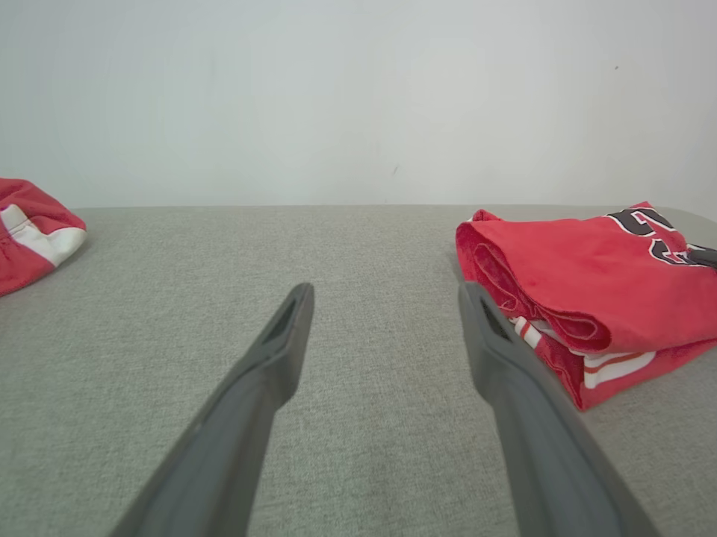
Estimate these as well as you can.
dist the spot at (53, 24) to the garment located at (598, 283):
0.63 m
viewer distance to the garment located at (598, 283):
0.24 m
depth separation the spot at (403, 256) to the spot at (340, 129):
0.23 m
the spot at (577, 90) depth:
0.58 m
nearer item, the spot at (363, 224) vs the spot at (87, 112):
the spot at (363, 224)
the spot at (189, 115) camera distance:
0.50 m
the spot at (53, 24) depth:
0.43 m
